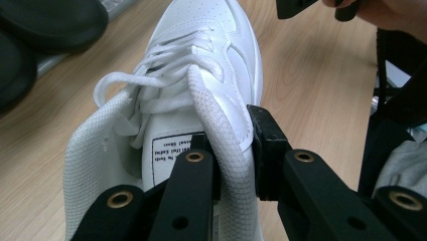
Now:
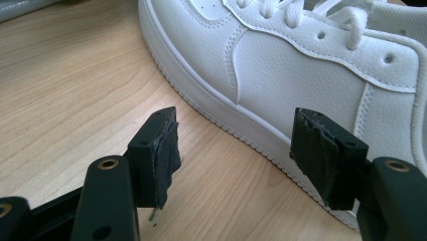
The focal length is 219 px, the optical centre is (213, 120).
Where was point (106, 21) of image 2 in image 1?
[42, 119]
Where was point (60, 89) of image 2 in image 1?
[11, 204]
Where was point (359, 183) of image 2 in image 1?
on the gripper
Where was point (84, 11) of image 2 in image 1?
[19, 115]
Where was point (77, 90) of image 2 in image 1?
[26, 200]
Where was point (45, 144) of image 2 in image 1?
out of view
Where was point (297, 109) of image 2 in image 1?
on the gripper
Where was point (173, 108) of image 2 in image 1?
on the gripper
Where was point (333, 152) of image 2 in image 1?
on the gripper
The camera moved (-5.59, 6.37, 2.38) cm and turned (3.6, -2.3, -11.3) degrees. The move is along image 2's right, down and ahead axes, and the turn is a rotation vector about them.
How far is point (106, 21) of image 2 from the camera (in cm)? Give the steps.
Match in image 1: (42, 119)
Lens distortion: small
Without the rotation = (42, 119) rotated by (-3.6, 2.3, 11.3) degrees = (58, 101)
Disparity in y = 101 − 21 = 80 px
Pixels from centre = 101 − 120 = -19 px
Depth = (focal length × move down − pixels from centre × move ahead) / disparity = (219 × 6.37 − (-19) × 2.38) / 80 = (1395.03 − (-45.22)) / 80 = 1440.25 / 80 = 18.0 cm
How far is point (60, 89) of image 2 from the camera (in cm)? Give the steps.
Match in image 1: (11, 204)
Lens distortion: small
Without the rotation = (11, 204) rotated by (-3.6, 2.3, 11.3) degrees = (9, 176)
Disparity in y = 176 − 89 = 87 px
Pixels from centre = 176 − 120 = 56 px
Depth = (focal length × move down − pixels from centre × move ahead) / disparity = (219 × 6.37 − 56 × 2.38) / 87 = (1395.03 − 133.28) / 87 = 1261.75 / 87 = 14.5 cm
